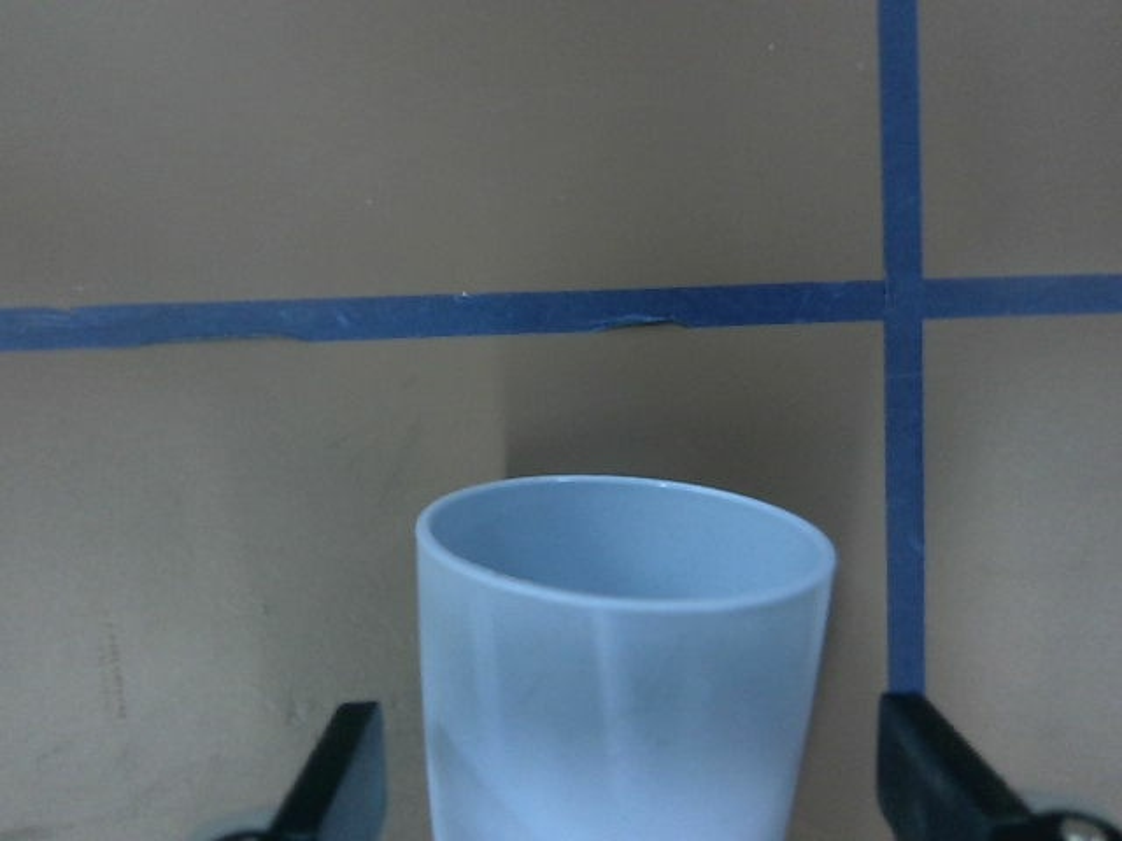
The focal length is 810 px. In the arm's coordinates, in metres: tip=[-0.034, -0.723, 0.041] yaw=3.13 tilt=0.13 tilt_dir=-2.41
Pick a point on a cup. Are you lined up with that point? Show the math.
Cup: at (621, 684)
Going straight down, the gripper lands at: (625, 716)
Gap right in the picture ≈ -0.003 m
Gap up in the picture ≈ 0.011 m
Picture right, in the arm's axes = (cos(yaw), sin(yaw)) = (cos(3.13), sin(3.13)) = (-1.000, 0.012)
Picture up, in the arm's axes = (-sin(yaw), cos(yaw)) = (-0.012, -1.000)
Move = gap right × picture right + gap up × picture up = -0.003 × (-1.000, 0.012) + 0.011 × (-0.012, -1.000) = (0.003, -0.011) m
Target = tip + move = (-0.034, -0.723) + (0.003, -0.011) = (-0.031, -0.734) m
Length of the move = √(0.003² + (-0.011)²) = 0.011 m
Lined up (within 0.02 m)? 0.011 < 0.02, so yes
